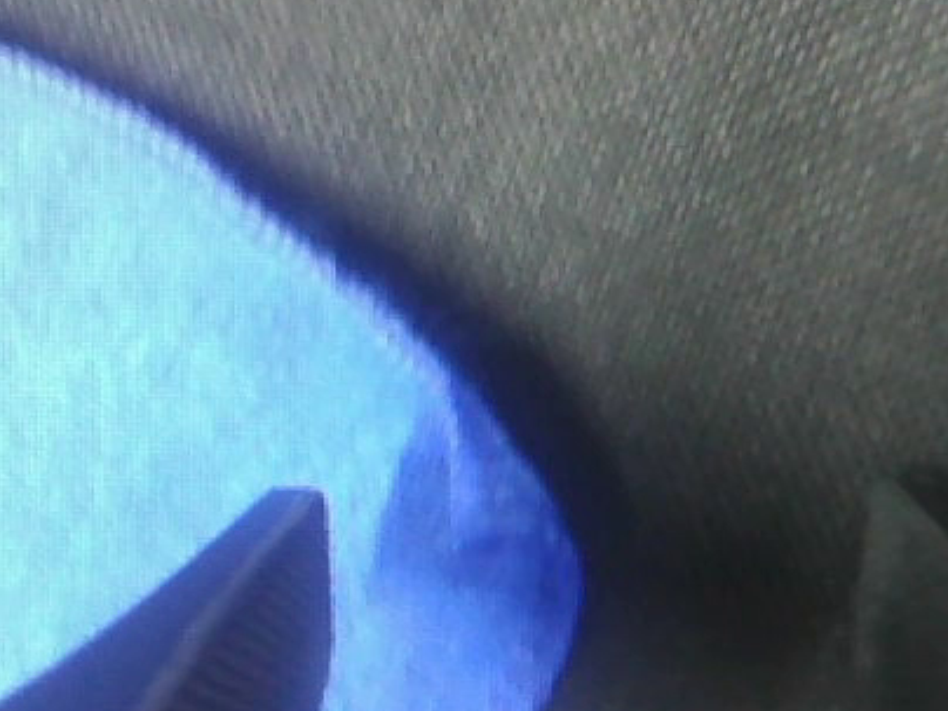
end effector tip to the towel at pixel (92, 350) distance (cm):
7
